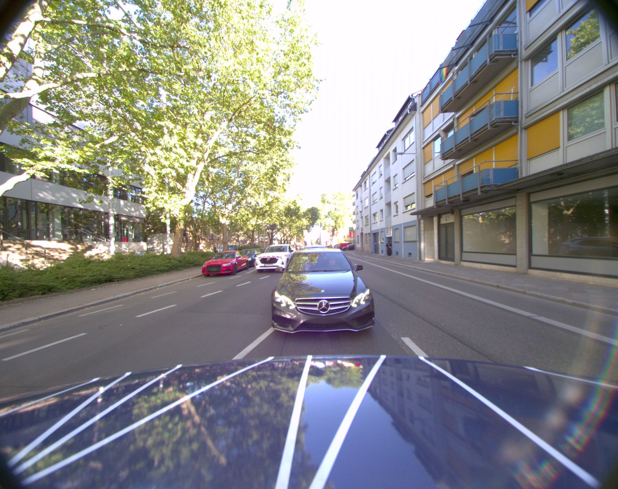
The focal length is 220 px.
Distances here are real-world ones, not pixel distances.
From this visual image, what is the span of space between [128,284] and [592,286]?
17.7 m

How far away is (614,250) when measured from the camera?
14576mm

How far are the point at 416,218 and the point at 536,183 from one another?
34.3ft

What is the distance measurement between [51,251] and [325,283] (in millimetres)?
19012

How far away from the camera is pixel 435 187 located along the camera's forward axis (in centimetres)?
1545

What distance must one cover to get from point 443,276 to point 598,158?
20.6 ft

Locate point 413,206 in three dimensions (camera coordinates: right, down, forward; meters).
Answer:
(9.95, -3.86, 20.97)

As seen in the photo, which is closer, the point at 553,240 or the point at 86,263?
the point at 86,263

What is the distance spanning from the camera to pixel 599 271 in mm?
6677

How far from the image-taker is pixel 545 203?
8179 millimetres

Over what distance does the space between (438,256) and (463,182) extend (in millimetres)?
6200

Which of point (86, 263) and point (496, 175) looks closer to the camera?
point (496, 175)

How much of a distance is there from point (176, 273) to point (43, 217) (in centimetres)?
1562

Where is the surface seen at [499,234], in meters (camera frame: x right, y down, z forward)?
(11.12, -0.74, 12.76)

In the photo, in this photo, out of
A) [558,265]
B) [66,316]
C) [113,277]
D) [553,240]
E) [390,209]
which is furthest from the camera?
[390,209]

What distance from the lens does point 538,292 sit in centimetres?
677

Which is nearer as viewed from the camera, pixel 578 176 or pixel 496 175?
pixel 578 176

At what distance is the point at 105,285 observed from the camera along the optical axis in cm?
932

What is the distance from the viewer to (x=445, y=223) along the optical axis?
14330 millimetres

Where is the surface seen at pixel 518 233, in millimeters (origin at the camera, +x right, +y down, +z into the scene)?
(8793, -562, 9158)

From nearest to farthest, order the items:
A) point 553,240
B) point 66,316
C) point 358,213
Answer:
point 66,316, point 553,240, point 358,213

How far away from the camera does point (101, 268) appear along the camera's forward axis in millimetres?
9909

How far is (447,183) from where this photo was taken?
11.6m
